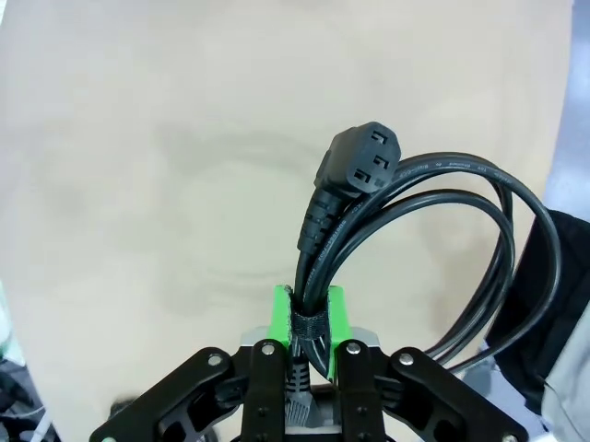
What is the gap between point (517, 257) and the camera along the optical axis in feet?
1.016

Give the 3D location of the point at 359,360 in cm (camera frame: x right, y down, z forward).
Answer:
(1.9, 4.1, 9.6)

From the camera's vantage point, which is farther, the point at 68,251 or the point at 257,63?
the point at 68,251

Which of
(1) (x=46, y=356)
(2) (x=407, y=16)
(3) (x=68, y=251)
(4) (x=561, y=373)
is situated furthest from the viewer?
(4) (x=561, y=373)

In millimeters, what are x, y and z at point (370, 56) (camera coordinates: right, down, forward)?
(59, -136, 239)

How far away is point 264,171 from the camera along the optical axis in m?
0.266

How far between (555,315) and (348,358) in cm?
51.4

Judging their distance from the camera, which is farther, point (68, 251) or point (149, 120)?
point (68, 251)

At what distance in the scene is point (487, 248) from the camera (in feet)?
0.992

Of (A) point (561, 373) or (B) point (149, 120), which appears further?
(A) point (561, 373)

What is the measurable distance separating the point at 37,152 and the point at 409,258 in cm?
37.1

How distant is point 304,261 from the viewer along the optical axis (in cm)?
13.4

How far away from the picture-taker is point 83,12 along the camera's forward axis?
0.204 meters

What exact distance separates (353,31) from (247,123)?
11.4 centimetres

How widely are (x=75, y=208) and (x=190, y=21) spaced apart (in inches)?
7.71

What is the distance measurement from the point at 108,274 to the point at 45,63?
0.707 ft

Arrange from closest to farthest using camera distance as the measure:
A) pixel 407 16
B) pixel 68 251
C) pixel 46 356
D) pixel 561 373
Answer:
pixel 407 16 < pixel 68 251 < pixel 46 356 < pixel 561 373

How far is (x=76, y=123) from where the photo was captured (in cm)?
23.9

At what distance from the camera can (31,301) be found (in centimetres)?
29.5

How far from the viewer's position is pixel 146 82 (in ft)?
0.768

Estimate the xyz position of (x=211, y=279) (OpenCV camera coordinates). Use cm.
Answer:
(-7.8, 4.8, 29.6)

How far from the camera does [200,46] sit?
0.748 feet

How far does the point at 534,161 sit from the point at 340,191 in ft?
0.911
